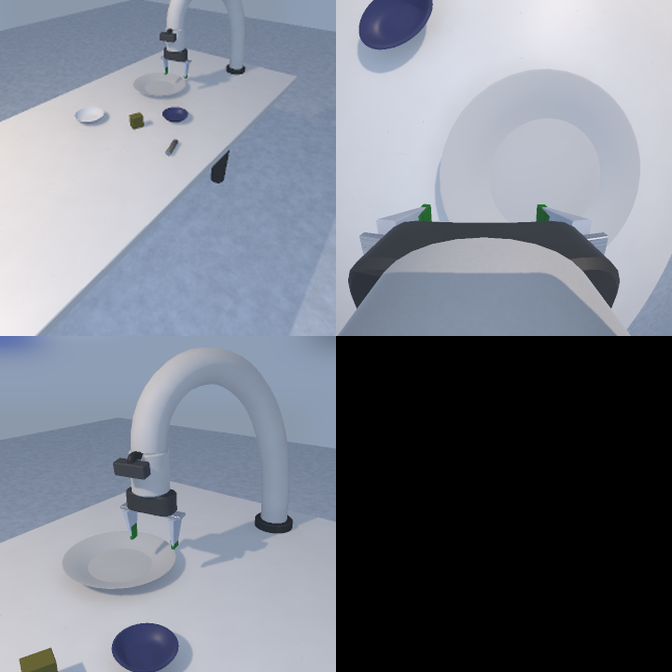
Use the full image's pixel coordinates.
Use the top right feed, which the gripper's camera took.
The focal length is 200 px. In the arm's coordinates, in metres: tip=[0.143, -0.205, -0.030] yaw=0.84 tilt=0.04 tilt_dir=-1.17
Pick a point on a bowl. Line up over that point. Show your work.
Bowl: pixel (393, 22)
Spot straight below the gripper: (484, 196)
Gap right in the image ≈ -0.110 m
Gap up in the image ≈ 0.205 m
Image right, in the arm's axes = (cos(yaw), sin(yaw)) = (cos(0.84), sin(0.84)) = (0.667, 0.745)
Image up, in the arm's axes = (-sin(yaw), cos(yaw)) = (-0.745, 0.667)
Move = gap right * image right + gap up * image up = -0.110 * (0.667, 0.745) + 0.205 * (-0.745, 0.667) = (-0.226, 0.055) m
Goal = tip + move = (0.143, -0.205) + (-0.226, 0.055) = (-0.083, -0.150) m
Length of the move = sqrt((-0.226)^2 + 0.055^2) = 0.233 m
Already lined up (within 0.02 m)? 0.233 >= 0.02, so no
